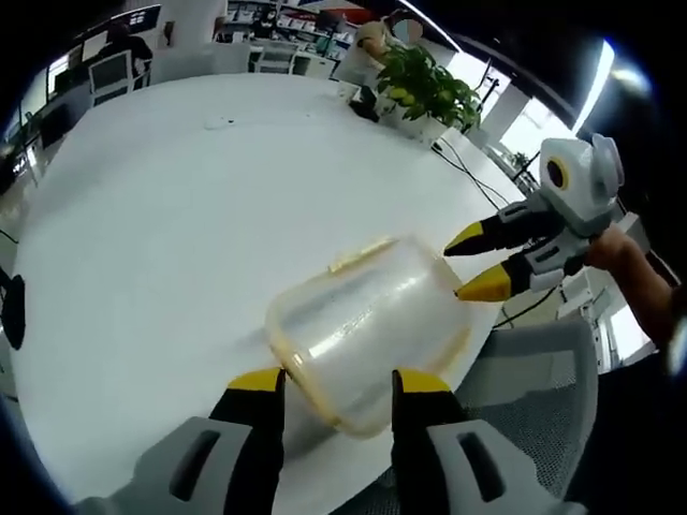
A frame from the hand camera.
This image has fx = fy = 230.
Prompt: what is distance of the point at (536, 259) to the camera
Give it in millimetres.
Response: Depth: 133 millimetres.

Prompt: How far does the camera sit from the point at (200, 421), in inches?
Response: 1.9 inches.

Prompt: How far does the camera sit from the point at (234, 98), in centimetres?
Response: 43.8 centimetres.

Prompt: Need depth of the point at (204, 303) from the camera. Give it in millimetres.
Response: Roughly 178 millimetres from the viewpoint.

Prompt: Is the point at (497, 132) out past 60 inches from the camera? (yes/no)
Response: yes

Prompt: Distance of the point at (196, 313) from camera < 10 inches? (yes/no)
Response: yes

